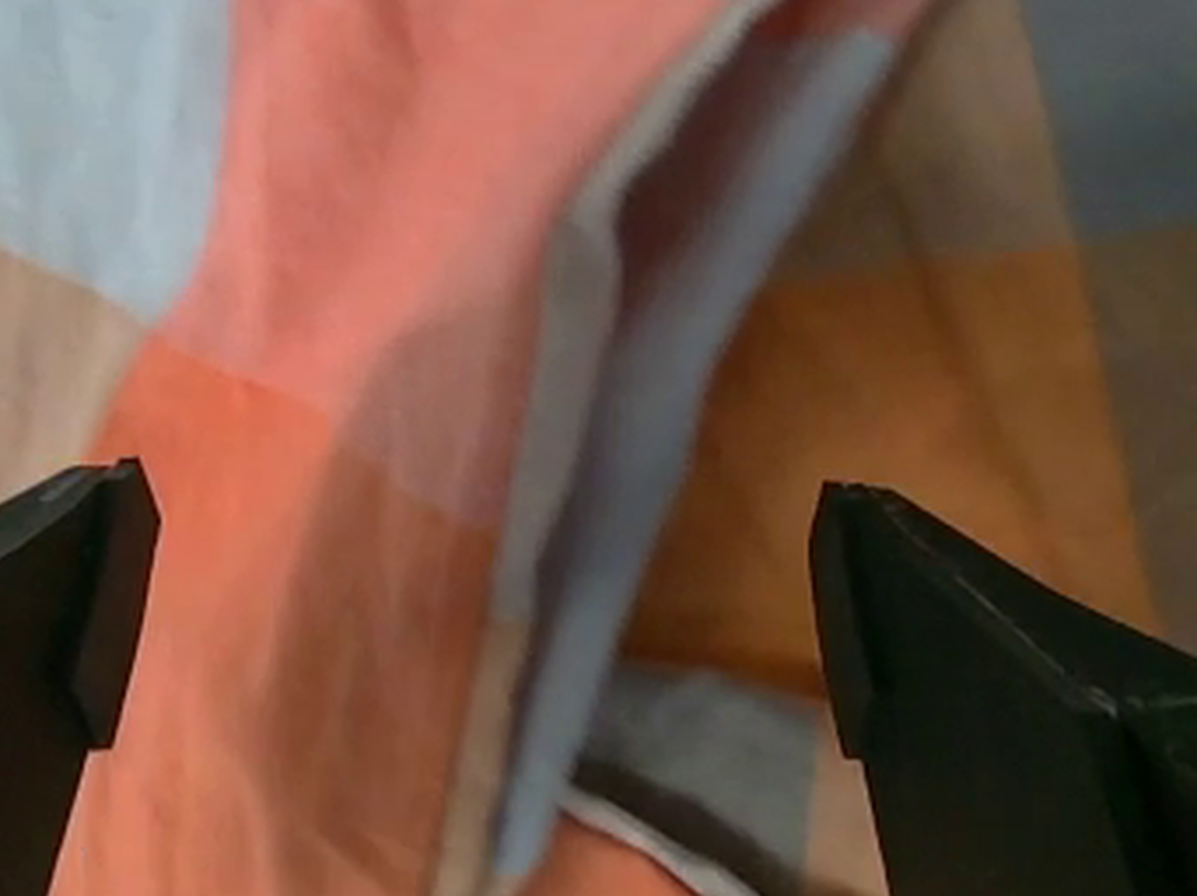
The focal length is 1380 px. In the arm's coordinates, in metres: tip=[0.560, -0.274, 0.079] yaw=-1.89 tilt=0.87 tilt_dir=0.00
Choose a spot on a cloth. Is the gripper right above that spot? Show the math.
Cloth: pixel (463, 29)
Where the gripper would land: (479, 506)
Gap right in the picture ≈ -0.017 m
Gap up in the picture ≈ 0.058 m
Picture right, in the arm's axes = (cos(yaw), sin(yaw)) = (cos(-1.89), sin(-1.89)) = (-0.314, -0.949)
Picture up, in the arm's axes = (-sin(yaw), cos(yaw)) = (0.949, -0.314)
Move = gap right × picture right + gap up × picture up = -0.017 × (-0.314, -0.949) + 0.058 × (0.949, -0.314) = (0.060, -0.002) m
Target = tip + move = (0.560, -0.274) + (0.060, -0.002) = (0.620, -0.276) m
Distance to move = √(0.060² + (-0.002)²) = 0.060 m
Lined up (within 0.02 m)? 0.060 ≥ 0.02, so no
